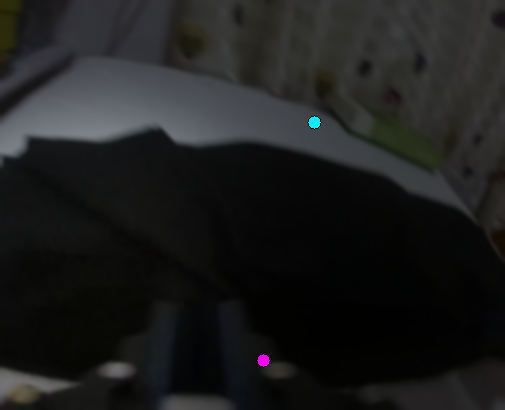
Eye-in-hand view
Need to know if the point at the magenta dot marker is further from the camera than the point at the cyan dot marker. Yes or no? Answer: No
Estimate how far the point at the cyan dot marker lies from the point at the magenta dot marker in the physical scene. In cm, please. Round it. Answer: 48
